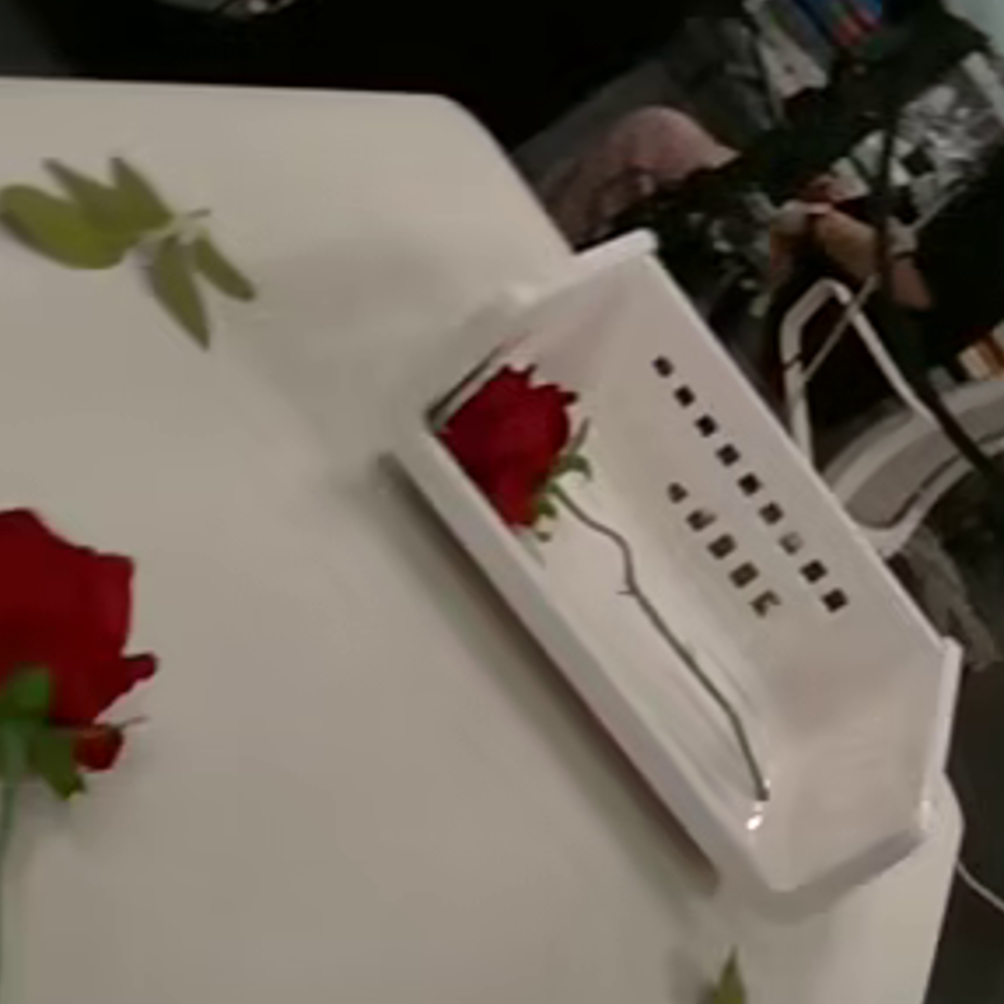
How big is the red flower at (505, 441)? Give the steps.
Real size ~ 7.0 cm
Edges: (481, 491), (535, 381)
Size in the image = sqrt((535 - 481)**2 + (491 - 381)**2) = 123 px
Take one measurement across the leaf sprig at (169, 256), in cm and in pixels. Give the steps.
Real size ~ 11.0 cm
Edges: (58, 193), (247, 300)
Size in the image = sqrt((247 - 58)**2 + (300 - 193)**2) = 217 px
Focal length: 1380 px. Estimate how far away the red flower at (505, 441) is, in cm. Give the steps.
Depth = focal length * real size / size in the image = 1380 * 7.0 / 123 = 78.5 cm
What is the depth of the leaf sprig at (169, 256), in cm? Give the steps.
Depth = focal length * real size / size in the image = 1380 * 11.0 / 217 = 70.0 cm
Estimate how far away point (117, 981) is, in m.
0.450
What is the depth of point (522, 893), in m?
0.637
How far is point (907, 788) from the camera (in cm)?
76.6
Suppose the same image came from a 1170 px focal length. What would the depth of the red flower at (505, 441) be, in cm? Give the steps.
Depth = focal length * real size / size in the image = 1170 * 7.0 / 123 = 66.6 cm
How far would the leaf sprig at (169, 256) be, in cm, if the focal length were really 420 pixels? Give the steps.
Depth = focal length * real size / size in the image = 420 * 11.0 / 217 = 21.3 cm
